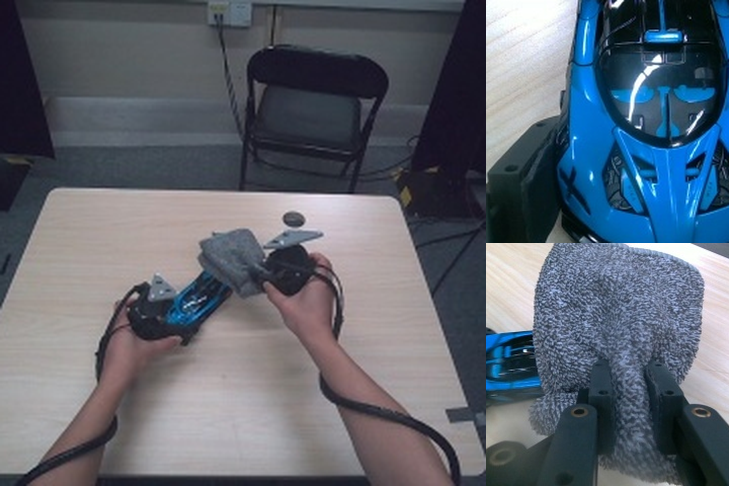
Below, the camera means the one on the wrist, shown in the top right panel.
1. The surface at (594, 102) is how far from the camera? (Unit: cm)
Close to 8.3 centimeters.
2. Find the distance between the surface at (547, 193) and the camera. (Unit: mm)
Depth: 77 millimeters.
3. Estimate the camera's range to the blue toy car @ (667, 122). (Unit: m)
It's about 0.078 meters away.
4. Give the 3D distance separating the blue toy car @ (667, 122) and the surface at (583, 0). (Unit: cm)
Around 5.2 centimeters.
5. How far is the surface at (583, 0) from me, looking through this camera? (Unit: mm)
99 millimeters from the camera.
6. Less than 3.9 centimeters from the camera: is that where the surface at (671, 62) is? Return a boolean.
false
